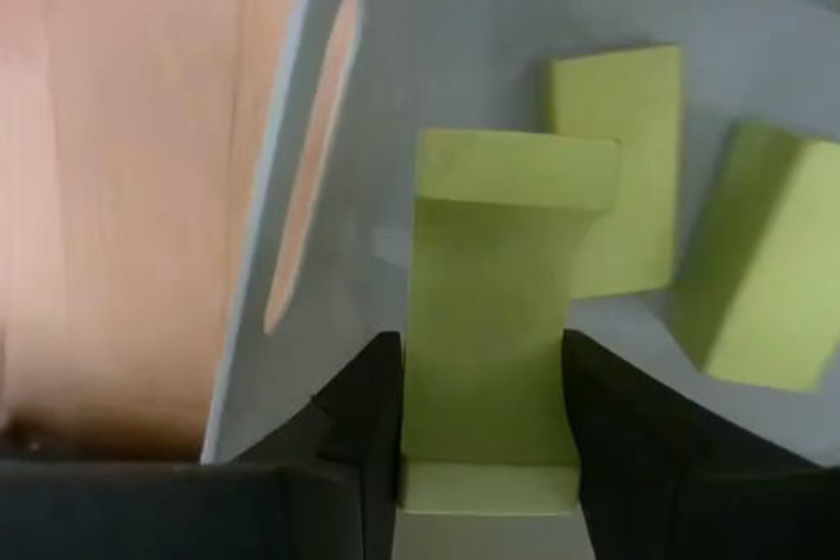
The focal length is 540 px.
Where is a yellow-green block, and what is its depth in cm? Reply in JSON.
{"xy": [814, 202], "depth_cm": 12.5}
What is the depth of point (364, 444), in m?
0.07
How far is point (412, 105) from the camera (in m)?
0.15
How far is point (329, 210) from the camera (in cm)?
15.7
